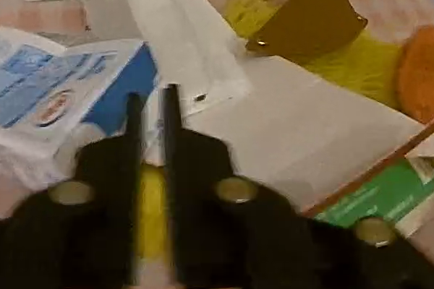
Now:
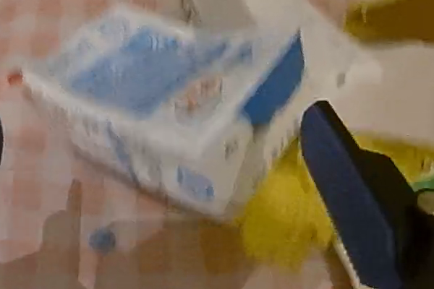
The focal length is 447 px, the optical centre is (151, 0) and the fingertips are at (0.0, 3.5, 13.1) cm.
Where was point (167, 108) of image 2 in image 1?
[26, 124]
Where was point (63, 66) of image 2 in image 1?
out of view
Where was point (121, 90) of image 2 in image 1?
out of view
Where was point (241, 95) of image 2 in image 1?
[87, 106]
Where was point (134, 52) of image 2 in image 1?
[13, 69]
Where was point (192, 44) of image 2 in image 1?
[61, 59]
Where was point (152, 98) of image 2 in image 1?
[21, 113]
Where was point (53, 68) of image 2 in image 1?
out of view
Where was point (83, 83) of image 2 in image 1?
out of view
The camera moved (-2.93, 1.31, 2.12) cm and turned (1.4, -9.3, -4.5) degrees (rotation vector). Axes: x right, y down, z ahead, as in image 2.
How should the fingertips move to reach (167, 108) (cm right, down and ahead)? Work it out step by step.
Match in image 1: (26, 124)
Lens distortion: too large to triangulate
Estimated depth ~ 14.5 cm
Right of the camera = (x - centre x) * depth / focal length = (167 - 151) * 14.5 / 447 = 0.5 cm
Down from the camera = (y - centre y) * depth / focal length = (108 - 0) * 14.5 / 447 = 3.5 cm
From the fingertips = (right, down, depth) - fingertips = (0.5, 3.5, 14.5) - (0.0, 3.5, 13.1) = (0.5, 0.0, 1.4) cm
Is that point where the fingertips would close? maybe
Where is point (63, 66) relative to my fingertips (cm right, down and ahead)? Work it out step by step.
Match in image 1: out of view, so can't triangulate
Estimated depth ~ 19.0 cm
Right of the camera = (x - centre x) * depth / focal length = (63 - 151) * 19.0 / 447 = -3.7 cm
Down from the camera = (y - centre y) * depth / focal length = (66 - 0) * 19.0 / 447 = 2.8 cm
From the fingertips = (right, down, depth) - fingertips = (-3.7, 2.8, 19.0) - (0.0, 3.5, 13.1) = (-3.7, -0.7, 5.9) cm
Is that point where the fingertips would close? no
